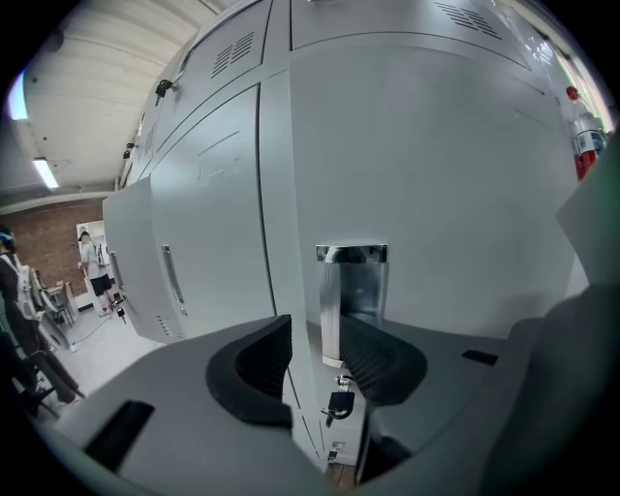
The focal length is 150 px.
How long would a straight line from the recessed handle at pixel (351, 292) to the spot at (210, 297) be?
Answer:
6.7in
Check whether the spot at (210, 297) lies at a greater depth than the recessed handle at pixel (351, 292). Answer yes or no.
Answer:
yes
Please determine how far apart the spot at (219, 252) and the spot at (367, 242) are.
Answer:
5.4in
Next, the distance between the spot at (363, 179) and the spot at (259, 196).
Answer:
3.0in
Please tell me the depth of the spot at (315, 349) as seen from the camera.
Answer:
4.6in
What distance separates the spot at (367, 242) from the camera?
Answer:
3.9in
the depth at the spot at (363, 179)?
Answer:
3.2in
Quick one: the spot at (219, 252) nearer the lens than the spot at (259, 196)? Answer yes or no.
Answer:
no
